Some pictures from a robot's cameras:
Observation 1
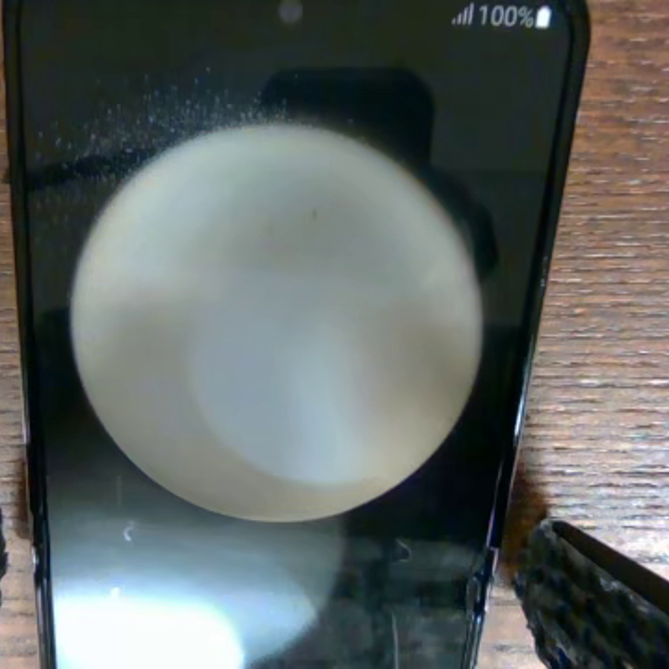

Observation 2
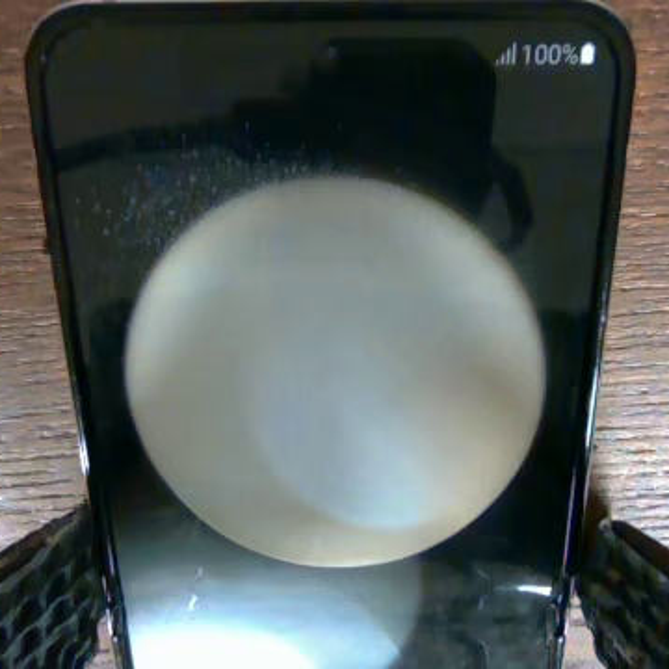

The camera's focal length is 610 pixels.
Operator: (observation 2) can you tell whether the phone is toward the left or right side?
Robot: Left
